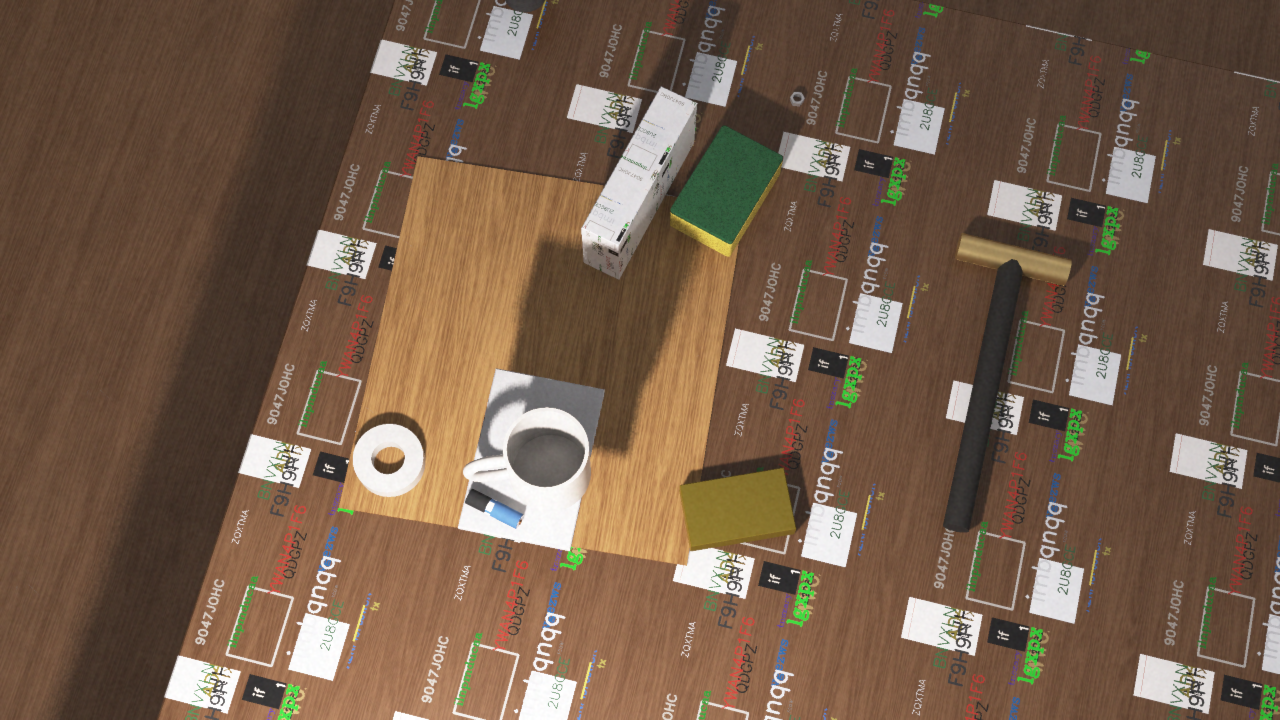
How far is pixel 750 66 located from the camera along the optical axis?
178.4cm

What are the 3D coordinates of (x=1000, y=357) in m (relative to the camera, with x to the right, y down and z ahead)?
(0.348, -0.002, 1.665)

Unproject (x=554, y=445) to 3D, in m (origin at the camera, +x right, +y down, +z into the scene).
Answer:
(-0.074, 0.074, 1.498)

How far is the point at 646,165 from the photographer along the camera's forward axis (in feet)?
5.40

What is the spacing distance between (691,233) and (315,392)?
40.0 centimetres

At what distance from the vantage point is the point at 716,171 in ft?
5.58

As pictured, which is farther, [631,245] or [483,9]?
[483,9]

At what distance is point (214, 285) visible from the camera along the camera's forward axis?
2.38m

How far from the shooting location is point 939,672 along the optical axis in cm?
159.7

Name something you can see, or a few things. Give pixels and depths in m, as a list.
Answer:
- mug (540, 460): 1.494 m

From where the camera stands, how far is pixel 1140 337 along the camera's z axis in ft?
5.57

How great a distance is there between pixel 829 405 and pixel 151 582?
3.416ft

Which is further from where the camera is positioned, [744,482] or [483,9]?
[483,9]

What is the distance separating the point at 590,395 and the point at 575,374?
16.6 cm

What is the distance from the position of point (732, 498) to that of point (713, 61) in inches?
18.51

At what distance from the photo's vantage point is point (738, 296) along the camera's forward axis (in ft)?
5.60

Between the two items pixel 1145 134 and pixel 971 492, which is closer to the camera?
pixel 971 492

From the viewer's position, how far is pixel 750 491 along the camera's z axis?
162.0 centimetres
